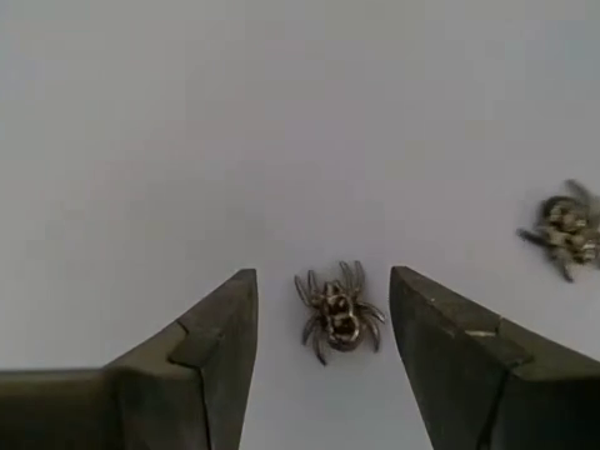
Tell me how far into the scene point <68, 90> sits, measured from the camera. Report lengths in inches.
approximately 5.5 in
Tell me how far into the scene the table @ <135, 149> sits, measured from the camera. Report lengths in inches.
approximately 5.4 in
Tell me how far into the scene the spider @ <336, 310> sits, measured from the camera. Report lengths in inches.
approximately 5.2 in
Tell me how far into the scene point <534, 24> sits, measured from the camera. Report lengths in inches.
approximately 5.7 in
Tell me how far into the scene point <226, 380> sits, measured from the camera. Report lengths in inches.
approximately 2.8 in
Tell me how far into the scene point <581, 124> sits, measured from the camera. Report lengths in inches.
approximately 5.5 in
